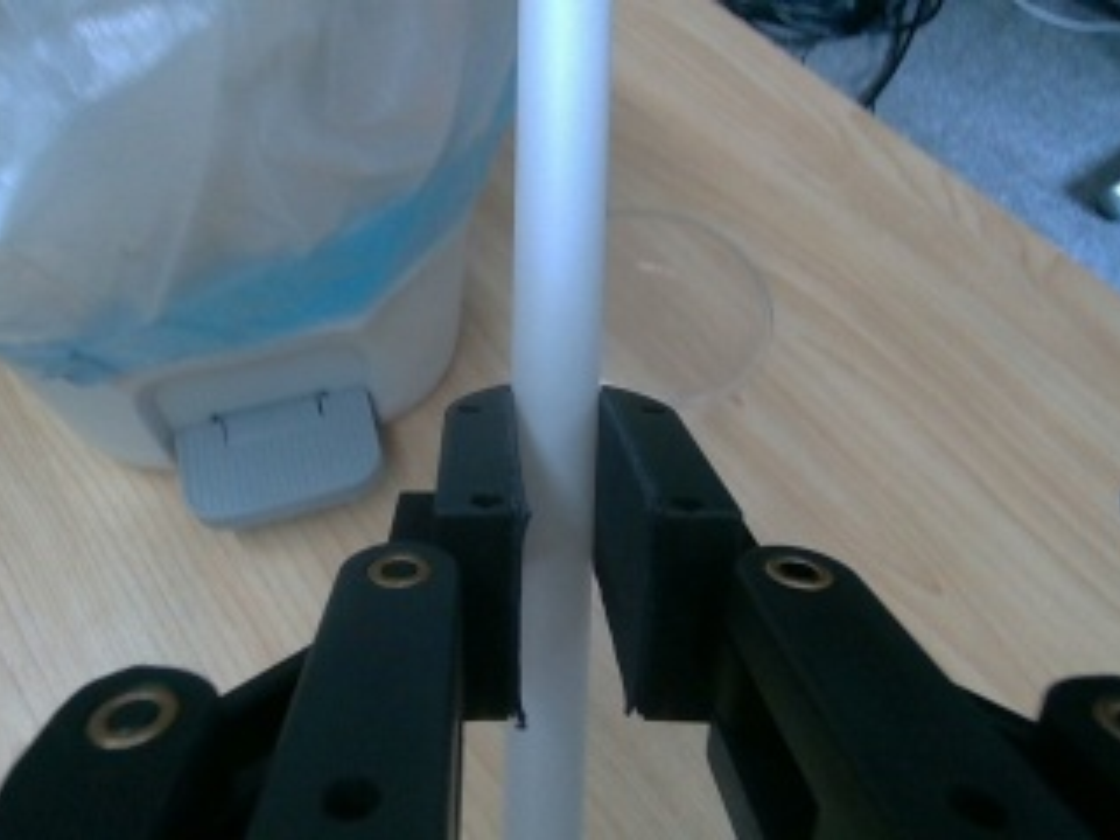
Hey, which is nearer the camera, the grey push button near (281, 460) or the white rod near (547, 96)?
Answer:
the white rod
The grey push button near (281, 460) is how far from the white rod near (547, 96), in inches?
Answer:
Estimated: 7.5 inches.
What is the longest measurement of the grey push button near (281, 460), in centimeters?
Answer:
It comes to about 6.5 centimeters.
